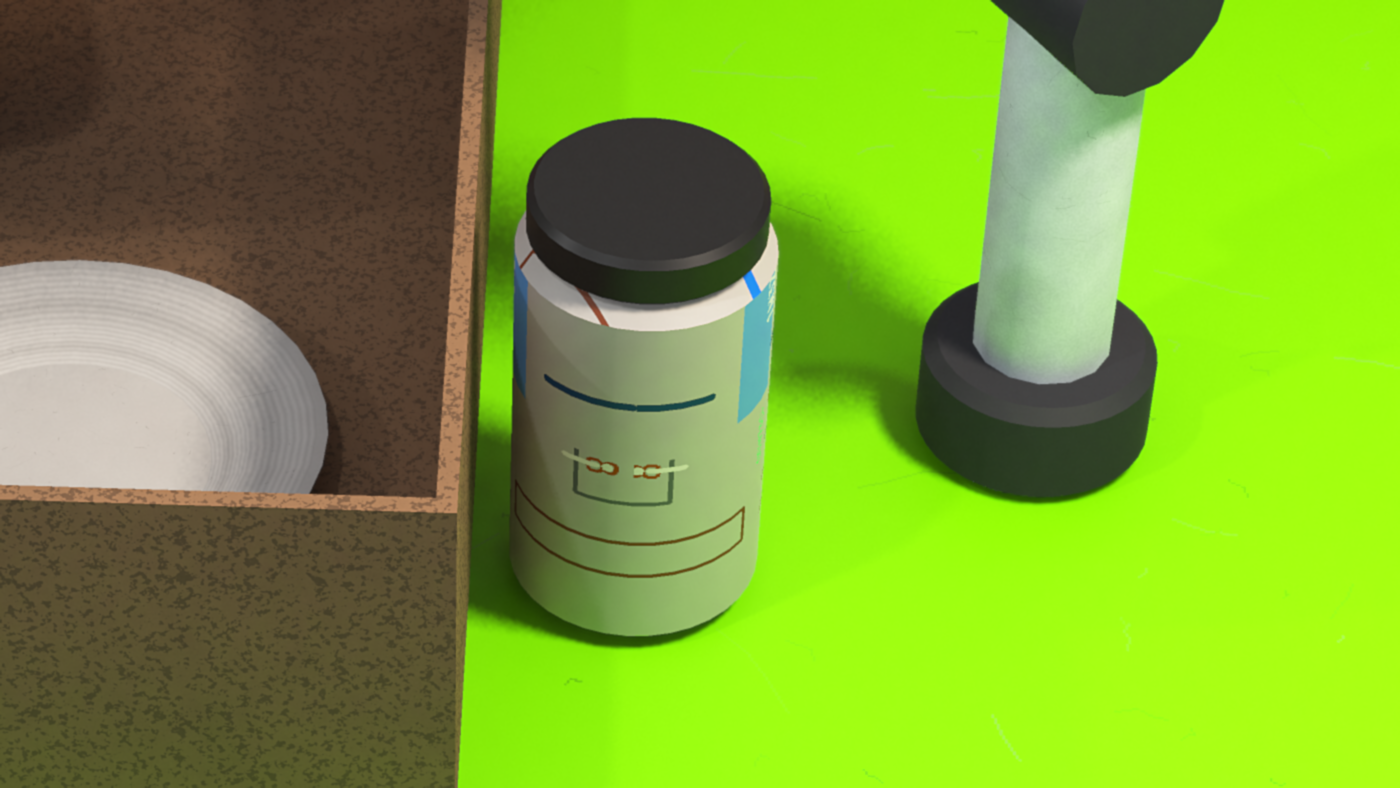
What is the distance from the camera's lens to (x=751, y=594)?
3.987ft

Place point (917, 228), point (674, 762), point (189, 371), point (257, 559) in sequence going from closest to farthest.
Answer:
point (257, 559), point (674, 762), point (189, 371), point (917, 228)

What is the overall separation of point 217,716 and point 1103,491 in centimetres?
29.1

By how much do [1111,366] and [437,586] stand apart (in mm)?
257

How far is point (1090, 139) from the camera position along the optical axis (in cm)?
117.8

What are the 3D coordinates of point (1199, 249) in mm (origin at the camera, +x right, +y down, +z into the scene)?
(158, -46, 1342)

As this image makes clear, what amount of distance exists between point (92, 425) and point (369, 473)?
0.272ft

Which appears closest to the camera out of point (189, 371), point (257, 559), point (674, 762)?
point (257, 559)

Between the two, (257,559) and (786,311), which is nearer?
(257,559)

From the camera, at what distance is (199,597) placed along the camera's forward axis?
1.078 m

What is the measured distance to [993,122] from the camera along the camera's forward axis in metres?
1.388

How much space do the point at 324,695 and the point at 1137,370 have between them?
27.9cm

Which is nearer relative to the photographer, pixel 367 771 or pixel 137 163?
pixel 367 771

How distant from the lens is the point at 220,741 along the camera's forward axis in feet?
3.650

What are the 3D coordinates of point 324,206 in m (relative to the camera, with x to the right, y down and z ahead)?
(-0.118, -0.059, 1.335)

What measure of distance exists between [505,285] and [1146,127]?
22.5 centimetres

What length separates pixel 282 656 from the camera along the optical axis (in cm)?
109.2

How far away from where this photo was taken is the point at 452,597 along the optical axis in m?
1.078

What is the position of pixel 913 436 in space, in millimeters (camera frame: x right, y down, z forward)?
(64, 13, 1270)

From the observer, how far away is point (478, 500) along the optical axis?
124.0 centimetres

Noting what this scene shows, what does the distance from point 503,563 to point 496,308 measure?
114 millimetres

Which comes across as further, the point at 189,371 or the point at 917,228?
the point at 917,228

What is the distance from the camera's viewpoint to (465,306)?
44.08 inches
